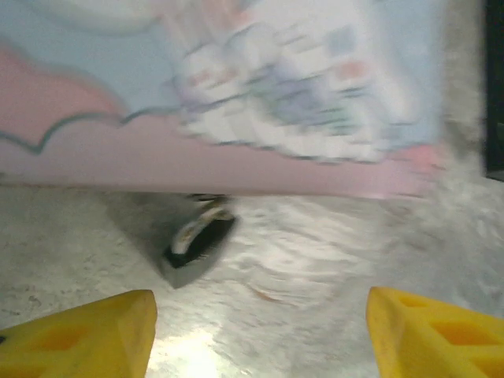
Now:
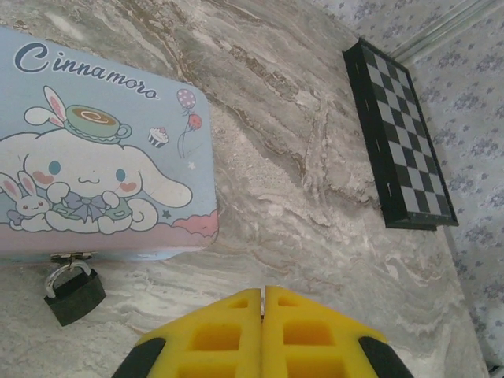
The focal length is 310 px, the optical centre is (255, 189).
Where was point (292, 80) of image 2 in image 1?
out of view
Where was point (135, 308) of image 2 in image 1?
[258, 262]
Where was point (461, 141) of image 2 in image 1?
out of view
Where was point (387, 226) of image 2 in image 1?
[486, 175]
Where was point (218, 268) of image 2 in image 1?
[344, 211]
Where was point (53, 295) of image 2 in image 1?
[179, 252]
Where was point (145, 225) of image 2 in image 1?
[368, 152]
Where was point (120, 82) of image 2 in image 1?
out of view
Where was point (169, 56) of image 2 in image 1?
out of view
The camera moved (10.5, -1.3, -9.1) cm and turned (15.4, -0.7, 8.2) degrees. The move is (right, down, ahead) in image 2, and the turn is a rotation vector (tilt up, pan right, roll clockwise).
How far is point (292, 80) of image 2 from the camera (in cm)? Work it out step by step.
Same point in image 1: out of view, so can't triangulate
Depth by eye: about 47.0 cm
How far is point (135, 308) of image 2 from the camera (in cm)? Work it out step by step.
Same point in image 1: (258, 262)
Lens distortion: small
Without the rotation = (258, 262) rotated by (-15.4, 0.7, -8.2) degrees = (280, 356)
Disparity in x = 280 - 135 = 145 px
Pixels from centre = 280 - 255 = 25 px
Depth = (focal length * move right - pixels from centre * move ahead) / disparity = (310 * 10.5 - 25 * (-9.1)) / 145 = (3255 - (-227.5)) / 145 = 3482.5 / 145 = 24.0 cm
